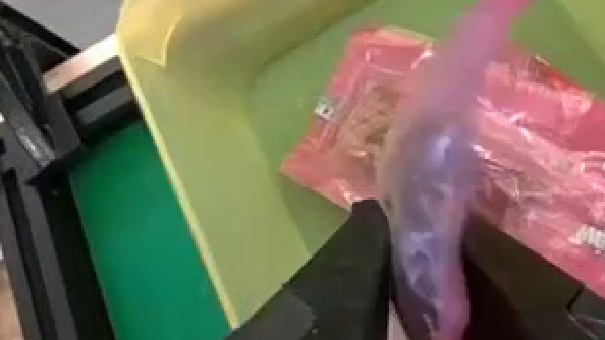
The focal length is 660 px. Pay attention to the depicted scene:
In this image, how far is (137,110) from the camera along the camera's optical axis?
0.815ft

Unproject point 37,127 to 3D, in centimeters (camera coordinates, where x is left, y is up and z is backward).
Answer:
(9.1, 1.5, -23.4)

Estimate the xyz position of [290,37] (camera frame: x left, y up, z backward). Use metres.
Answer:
(0.004, 0.046, -0.228)

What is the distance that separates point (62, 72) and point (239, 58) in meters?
0.08

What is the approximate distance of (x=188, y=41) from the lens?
8.02 inches

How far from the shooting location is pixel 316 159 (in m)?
0.22

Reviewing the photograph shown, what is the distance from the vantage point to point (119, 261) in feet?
0.81

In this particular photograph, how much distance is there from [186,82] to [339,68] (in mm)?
48

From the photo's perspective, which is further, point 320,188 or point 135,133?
point 135,133

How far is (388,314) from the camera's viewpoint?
94 mm

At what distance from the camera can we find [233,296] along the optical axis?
0.16 meters

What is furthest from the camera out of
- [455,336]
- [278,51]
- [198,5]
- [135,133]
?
[135,133]

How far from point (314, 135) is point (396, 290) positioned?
127 millimetres

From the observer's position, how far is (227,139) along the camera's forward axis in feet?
0.71

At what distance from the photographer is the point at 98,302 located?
0.791ft

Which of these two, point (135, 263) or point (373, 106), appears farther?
point (135, 263)

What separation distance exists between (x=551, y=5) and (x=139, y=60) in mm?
131

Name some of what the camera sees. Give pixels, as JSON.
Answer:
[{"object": "pink candy packet", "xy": [459, 131]}]
